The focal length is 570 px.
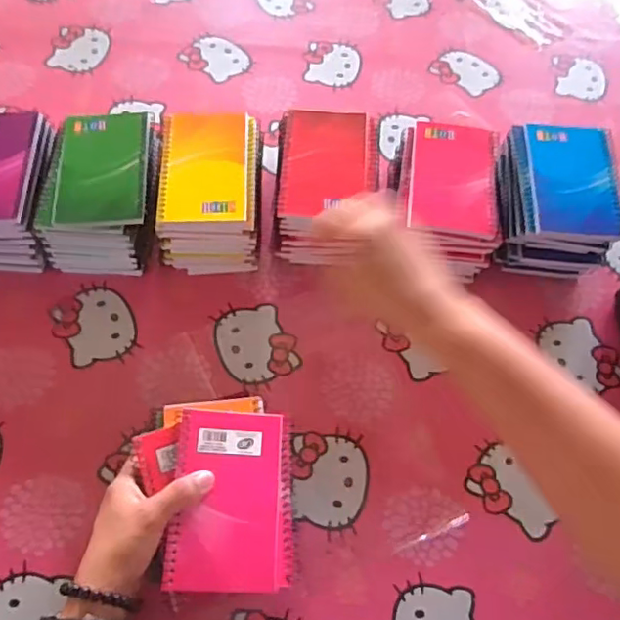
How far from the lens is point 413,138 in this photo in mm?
585

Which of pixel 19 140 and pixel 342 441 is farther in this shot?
pixel 19 140

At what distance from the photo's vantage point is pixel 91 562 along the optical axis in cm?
39.8

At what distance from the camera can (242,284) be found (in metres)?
0.58

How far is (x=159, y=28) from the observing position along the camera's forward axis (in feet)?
2.44

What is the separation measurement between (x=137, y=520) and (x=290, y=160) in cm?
34.4

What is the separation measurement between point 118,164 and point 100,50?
0.27 meters

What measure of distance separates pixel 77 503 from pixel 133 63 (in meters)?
0.52

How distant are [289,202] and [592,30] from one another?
54.9 centimetres

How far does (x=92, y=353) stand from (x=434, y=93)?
508 millimetres

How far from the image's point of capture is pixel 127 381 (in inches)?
20.89

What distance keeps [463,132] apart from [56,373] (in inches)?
18.08

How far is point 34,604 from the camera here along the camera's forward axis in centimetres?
45.2

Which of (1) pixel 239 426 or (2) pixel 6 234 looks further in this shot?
(2) pixel 6 234

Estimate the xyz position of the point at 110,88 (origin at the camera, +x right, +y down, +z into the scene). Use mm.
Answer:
(-241, -267, 691)

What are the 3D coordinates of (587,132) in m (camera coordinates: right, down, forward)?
(0.278, -0.178, 0.575)

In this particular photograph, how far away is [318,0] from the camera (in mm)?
780

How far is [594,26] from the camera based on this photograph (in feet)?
2.58

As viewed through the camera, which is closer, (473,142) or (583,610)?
(583,610)

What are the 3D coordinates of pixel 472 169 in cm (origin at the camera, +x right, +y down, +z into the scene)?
(16.1, -13.8, 56.5)

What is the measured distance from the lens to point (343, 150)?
22.15 inches
